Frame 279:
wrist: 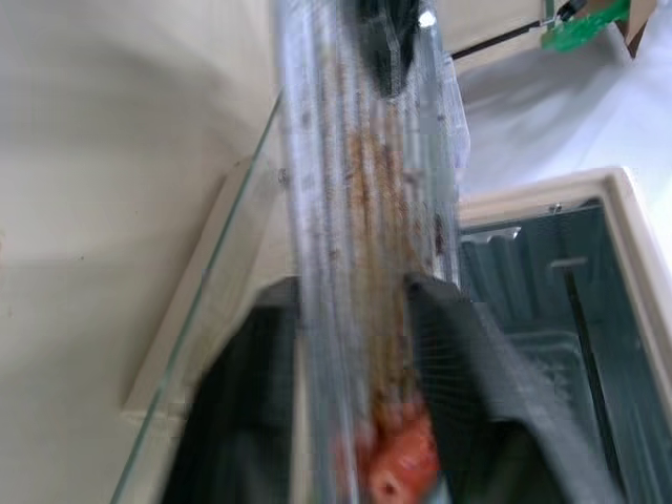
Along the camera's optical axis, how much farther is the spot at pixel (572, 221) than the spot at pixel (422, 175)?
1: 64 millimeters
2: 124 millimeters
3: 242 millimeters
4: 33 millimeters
2
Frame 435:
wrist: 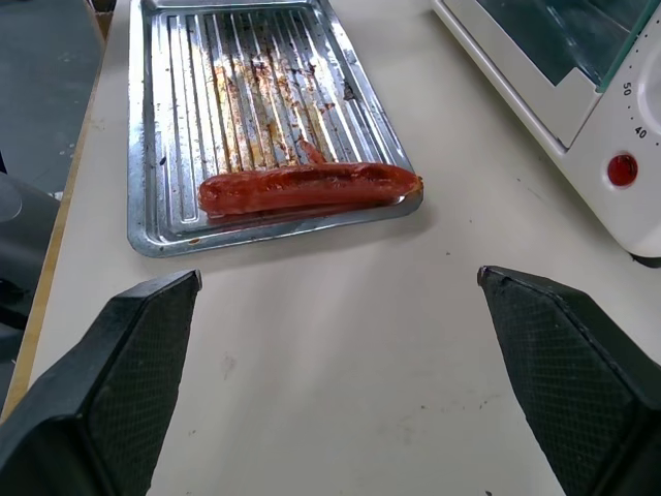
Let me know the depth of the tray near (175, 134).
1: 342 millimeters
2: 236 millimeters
2
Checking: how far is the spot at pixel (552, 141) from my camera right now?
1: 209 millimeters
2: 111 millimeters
1
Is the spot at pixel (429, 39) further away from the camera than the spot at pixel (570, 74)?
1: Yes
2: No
1
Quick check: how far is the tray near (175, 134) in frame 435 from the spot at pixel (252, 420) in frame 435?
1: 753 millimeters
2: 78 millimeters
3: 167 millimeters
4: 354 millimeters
3
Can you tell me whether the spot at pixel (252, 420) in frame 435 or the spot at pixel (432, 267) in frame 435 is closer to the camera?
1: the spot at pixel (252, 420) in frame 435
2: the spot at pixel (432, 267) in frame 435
1
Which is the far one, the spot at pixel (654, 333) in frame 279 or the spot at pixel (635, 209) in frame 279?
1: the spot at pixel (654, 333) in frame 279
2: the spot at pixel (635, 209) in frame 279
2
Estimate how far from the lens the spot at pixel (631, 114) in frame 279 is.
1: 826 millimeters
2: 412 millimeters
1
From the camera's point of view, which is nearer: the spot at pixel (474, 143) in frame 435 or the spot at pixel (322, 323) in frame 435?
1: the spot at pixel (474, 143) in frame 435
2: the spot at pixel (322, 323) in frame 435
2
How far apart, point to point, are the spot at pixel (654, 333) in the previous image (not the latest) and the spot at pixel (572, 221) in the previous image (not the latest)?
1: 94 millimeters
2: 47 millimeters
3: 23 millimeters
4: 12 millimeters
1
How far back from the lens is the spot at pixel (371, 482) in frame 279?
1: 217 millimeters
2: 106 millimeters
2
